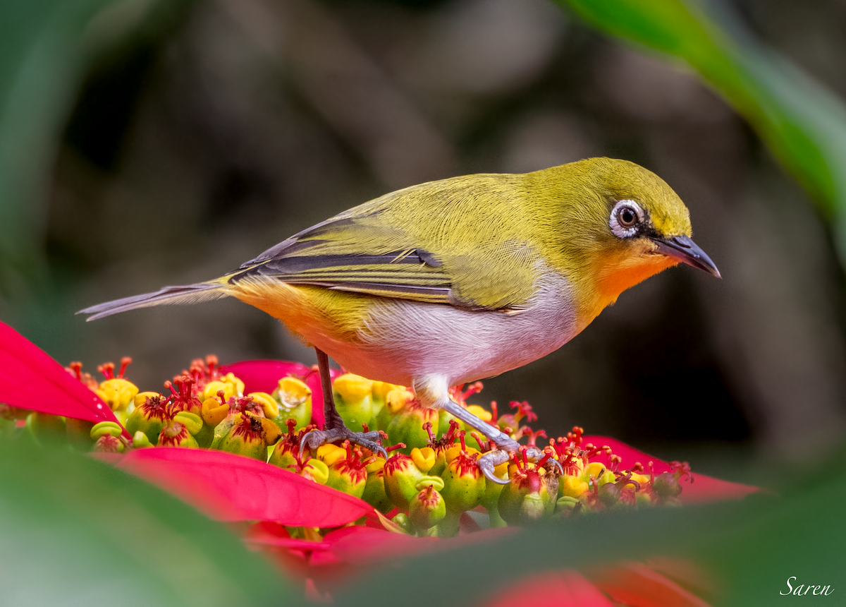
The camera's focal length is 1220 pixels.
what's the real distance pixel (646, 236) to the small bird at pixel (461, 275)
I need it in centimeters. Answer in JSON.
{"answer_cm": 3.5}
Could you estimate how far the small bird at pixel (461, 275) is from the camera? I need it in centimeters. Answer in JSON.
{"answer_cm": 22.1}
What's the as-the-crow-flies distance from pixel (553, 272) to pixel (395, 333)? I need it in centimeters. Answer in JSON.
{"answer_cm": 3.4}
From the camera, how far is pixel (395, 333)? I need it in centimeters. Answer in JSON.
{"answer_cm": 21.4}
Depth to pixel (553, 272), please. I need it in centimeters. Answer in JSON.
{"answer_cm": 22.8}
Give me the range from the camera to pixel (441, 248). I need it in centimeters. Answer in JSON.
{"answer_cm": 22.2}
